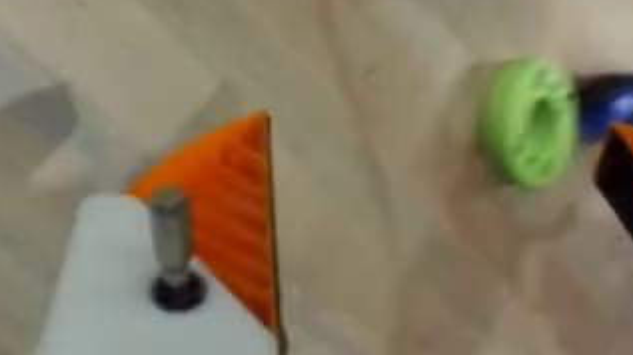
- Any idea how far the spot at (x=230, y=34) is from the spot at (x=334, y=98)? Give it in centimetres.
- 7.8 cm
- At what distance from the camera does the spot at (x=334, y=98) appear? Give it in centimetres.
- 38.9 cm or so.
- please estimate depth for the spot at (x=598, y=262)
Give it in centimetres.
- Roughly 63.2 cm.
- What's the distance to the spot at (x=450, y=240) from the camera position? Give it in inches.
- It's 18.9 in away.
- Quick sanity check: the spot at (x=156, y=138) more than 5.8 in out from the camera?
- yes
